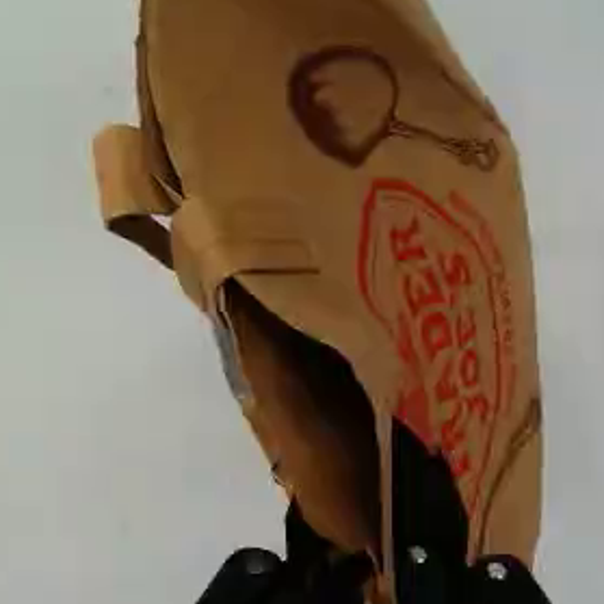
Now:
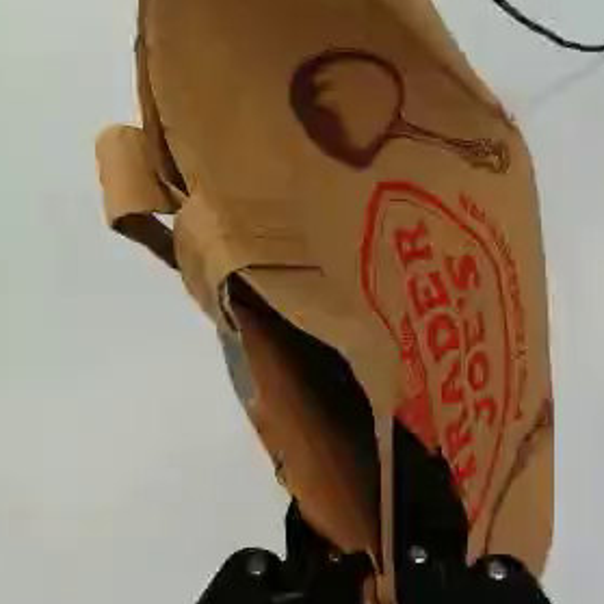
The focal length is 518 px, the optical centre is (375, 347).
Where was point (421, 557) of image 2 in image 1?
on the gripper
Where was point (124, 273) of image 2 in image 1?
out of view
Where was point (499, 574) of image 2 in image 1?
on the gripper
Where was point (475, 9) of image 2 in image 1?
out of view
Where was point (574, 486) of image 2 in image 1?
[582, 433]
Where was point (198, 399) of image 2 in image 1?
[92, 330]
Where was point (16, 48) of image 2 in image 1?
out of view
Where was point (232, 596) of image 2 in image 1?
on the gripper
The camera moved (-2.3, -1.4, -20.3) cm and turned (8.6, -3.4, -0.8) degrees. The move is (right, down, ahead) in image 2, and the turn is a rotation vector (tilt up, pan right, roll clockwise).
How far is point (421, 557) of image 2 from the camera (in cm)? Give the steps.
In image 1: it moves with the camera, so can't triangulate
Depth ≈ 13.0 cm
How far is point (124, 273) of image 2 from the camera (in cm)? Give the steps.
In image 1: out of view, so can't triangulate
Depth ≈ 96.4 cm
